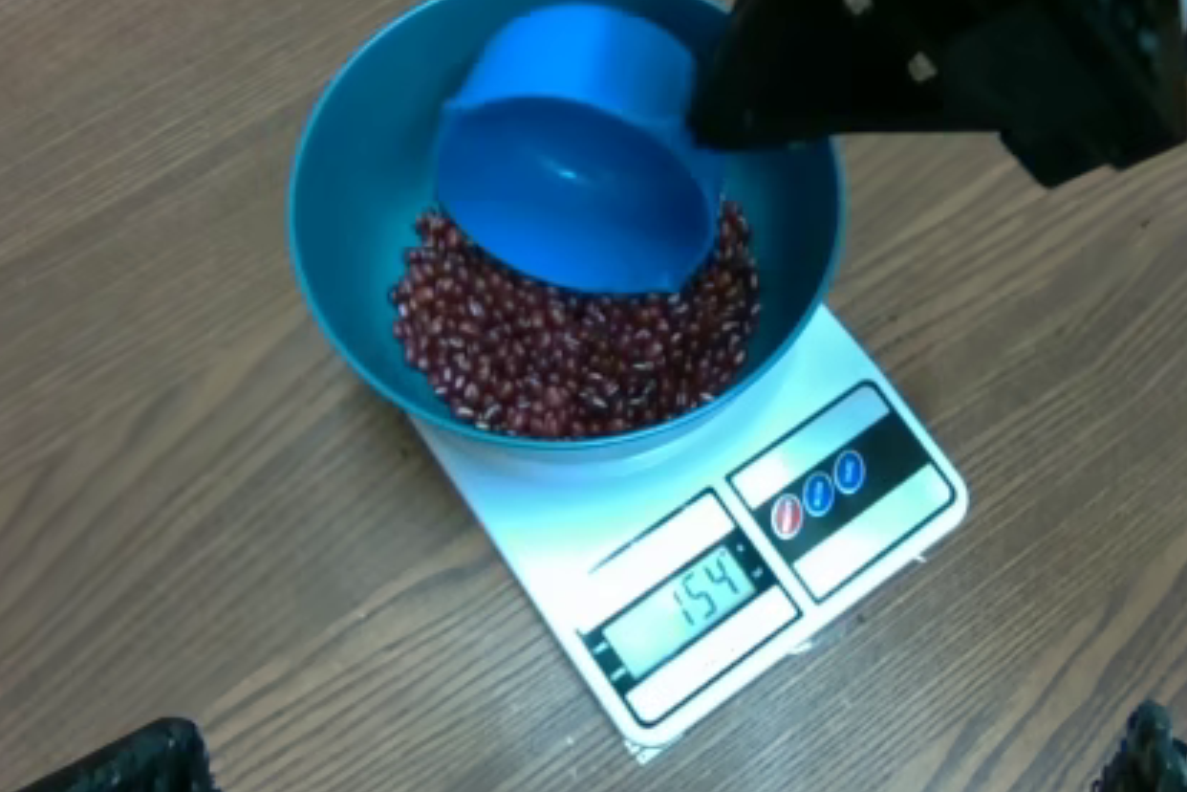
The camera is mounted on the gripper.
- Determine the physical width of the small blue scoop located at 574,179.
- Something like 8 cm.
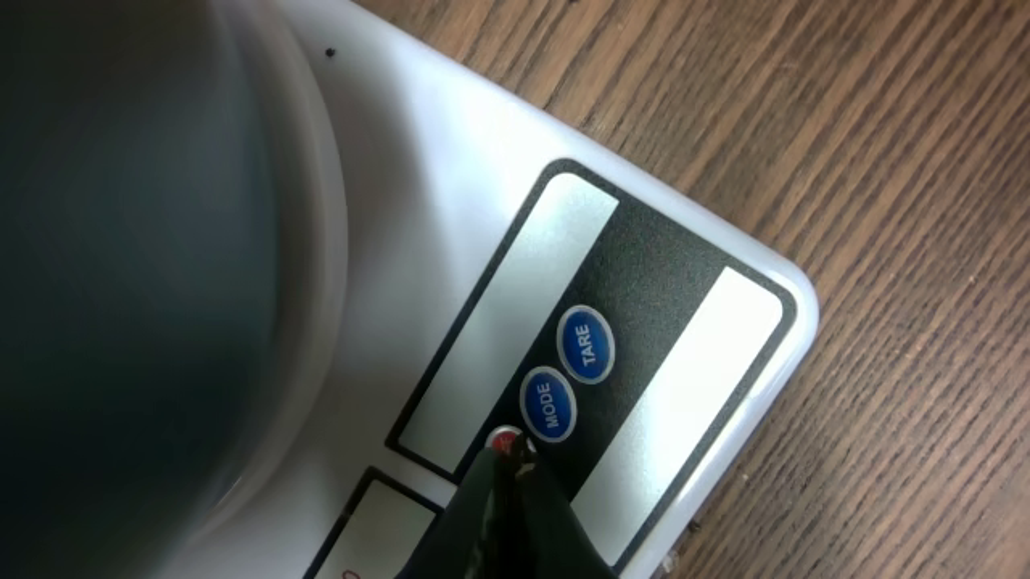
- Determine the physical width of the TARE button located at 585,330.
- Something like 1 cm.
